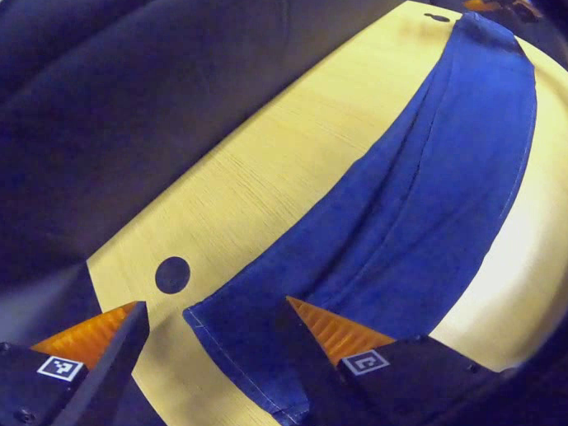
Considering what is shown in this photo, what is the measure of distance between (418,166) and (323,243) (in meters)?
0.153

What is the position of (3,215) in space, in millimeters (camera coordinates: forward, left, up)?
(145, 262, -14)

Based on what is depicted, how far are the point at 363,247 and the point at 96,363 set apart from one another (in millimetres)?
243

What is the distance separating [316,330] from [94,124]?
0.240 m

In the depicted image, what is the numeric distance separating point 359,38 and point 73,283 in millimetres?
713

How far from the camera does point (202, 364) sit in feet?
0.791

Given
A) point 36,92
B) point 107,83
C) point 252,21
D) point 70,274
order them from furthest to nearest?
point 70,274 > point 252,21 > point 107,83 > point 36,92

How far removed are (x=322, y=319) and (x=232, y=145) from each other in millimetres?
299

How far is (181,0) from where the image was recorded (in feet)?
0.447

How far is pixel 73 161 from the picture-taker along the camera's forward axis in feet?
0.592

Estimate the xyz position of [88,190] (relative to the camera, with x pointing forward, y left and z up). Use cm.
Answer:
(22.4, 20.6, 2.3)

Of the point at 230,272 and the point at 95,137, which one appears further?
the point at 230,272

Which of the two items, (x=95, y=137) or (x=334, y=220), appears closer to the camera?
(x=95, y=137)

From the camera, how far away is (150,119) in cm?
21.9

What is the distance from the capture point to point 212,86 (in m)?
0.247

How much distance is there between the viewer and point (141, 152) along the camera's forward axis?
0.246 m

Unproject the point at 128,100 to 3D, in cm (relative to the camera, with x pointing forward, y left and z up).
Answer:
(18.1, 13.2, 11.3)

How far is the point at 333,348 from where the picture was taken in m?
0.099

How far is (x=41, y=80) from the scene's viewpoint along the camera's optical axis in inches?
3.99

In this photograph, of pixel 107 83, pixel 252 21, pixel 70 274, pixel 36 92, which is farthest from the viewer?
pixel 70 274

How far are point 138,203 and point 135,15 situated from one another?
0.886 ft

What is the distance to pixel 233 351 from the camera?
236 mm
